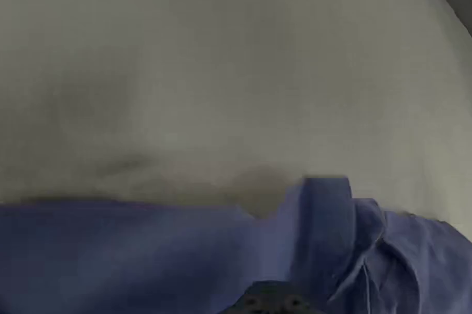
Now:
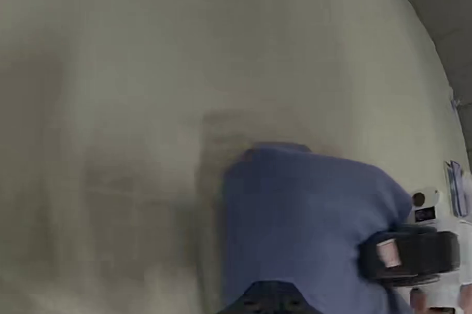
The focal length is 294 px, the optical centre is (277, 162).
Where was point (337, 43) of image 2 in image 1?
[345, 50]
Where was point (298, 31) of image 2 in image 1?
[287, 41]
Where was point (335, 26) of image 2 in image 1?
[344, 30]
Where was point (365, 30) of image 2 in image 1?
[386, 33]
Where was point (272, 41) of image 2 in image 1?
[246, 56]
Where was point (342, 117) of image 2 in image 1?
[346, 139]
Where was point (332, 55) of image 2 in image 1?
[336, 64]
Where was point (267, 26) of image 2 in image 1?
[241, 39]
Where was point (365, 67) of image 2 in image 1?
[385, 75]
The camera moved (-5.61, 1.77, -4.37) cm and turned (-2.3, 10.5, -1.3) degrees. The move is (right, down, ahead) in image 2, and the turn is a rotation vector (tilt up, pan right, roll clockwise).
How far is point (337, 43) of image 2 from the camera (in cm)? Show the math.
Match in image 1: (345, 50)
Lens distortion: too large to triangulate
Depth ≈ 35.5 cm
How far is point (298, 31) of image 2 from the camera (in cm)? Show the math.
Match in image 1: (287, 41)
Lens distortion: too large to triangulate
Depth ≈ 29.0 cm
